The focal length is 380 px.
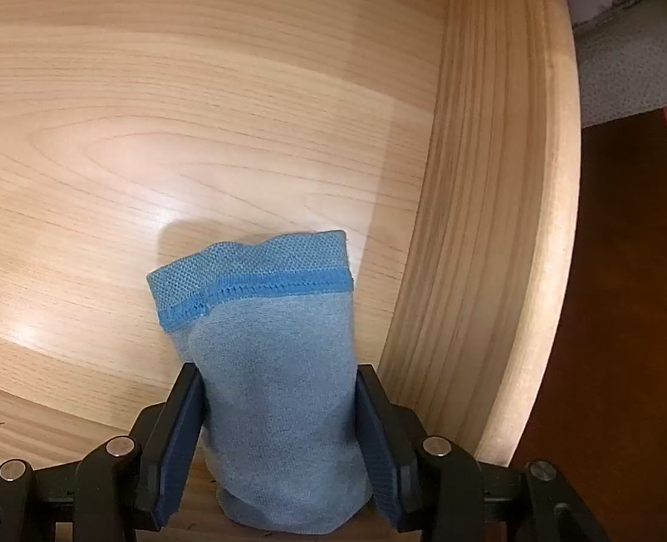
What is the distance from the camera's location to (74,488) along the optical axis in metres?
0.053

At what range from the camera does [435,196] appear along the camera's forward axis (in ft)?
0.476

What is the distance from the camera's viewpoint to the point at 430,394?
0.119m

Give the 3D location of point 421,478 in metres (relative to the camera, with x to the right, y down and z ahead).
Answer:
(0.020, 0.043, 0.070)

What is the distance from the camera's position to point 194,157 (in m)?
0.128

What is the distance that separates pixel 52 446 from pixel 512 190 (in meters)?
0.177

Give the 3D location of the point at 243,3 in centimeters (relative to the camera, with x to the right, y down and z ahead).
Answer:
(-3.3, -11.4, 12.7)

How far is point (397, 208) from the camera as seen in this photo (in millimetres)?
153

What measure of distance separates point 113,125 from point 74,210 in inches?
1.41

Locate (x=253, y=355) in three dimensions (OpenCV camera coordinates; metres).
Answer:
(-0.020, 0.022, 0.094)

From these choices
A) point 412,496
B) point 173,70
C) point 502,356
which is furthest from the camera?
point 173,70

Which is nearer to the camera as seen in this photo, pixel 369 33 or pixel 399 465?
pixel 399 465

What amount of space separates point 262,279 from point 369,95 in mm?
97

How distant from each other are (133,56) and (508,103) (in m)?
0.140

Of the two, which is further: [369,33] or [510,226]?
[369,33]

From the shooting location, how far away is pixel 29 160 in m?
0.107

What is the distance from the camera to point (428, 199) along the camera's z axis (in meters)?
0.150

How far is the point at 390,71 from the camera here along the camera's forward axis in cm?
14.8

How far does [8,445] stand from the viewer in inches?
3.36

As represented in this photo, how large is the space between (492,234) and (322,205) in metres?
0.065

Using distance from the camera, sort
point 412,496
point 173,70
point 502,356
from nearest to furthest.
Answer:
point 412,496, point 502,356, point 173,70

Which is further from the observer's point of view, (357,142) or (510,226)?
(357,142)

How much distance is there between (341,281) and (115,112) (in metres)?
0.106
